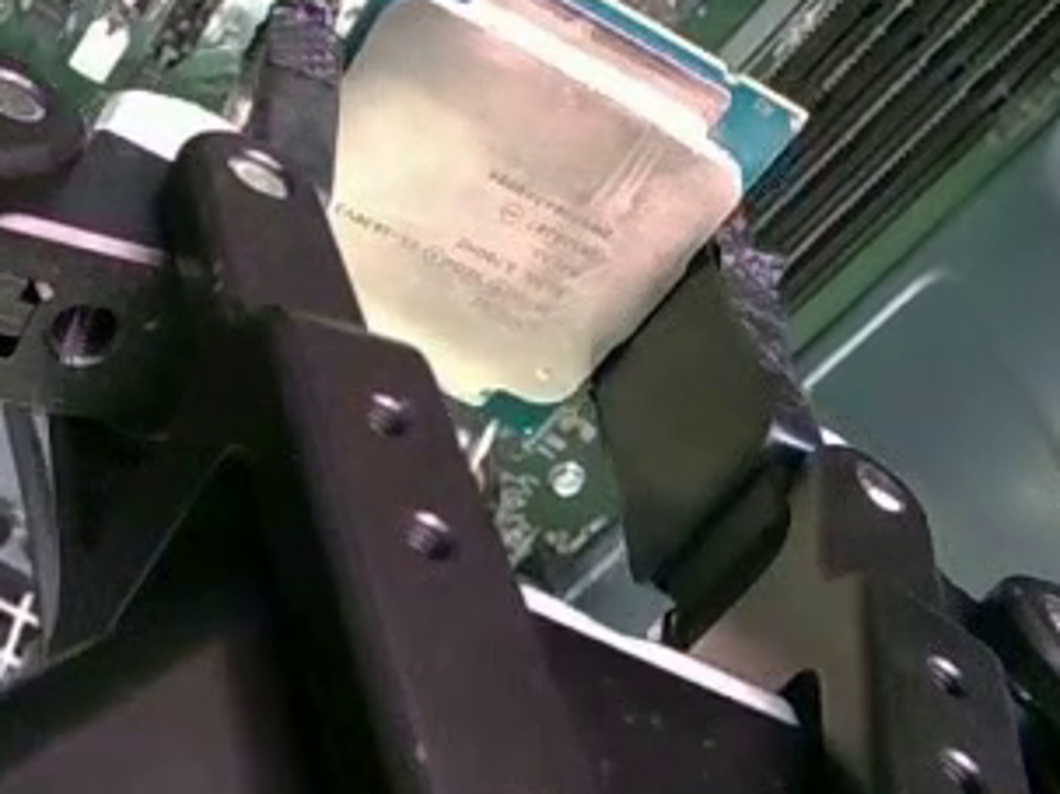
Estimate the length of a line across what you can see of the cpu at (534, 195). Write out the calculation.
Actual span ~ 4.2 cm
Edges: (341, 79), (677, 282)
Apparent span = sqrt((677 - 341)**2 + (282 - 79)**2) = 393 px
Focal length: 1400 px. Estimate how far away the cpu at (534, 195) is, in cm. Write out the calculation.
Distance = focal length * actual span / apparent span = 1400 * 4.2 / 393 = 15.0 cm
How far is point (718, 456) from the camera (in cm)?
13.2
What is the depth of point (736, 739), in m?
0.087
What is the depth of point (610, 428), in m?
0.152
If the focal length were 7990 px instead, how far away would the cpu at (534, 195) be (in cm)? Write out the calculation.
Distance = focal length * actual span / apparent span = 7990 * 4.2 / 393 = 85.4 cm
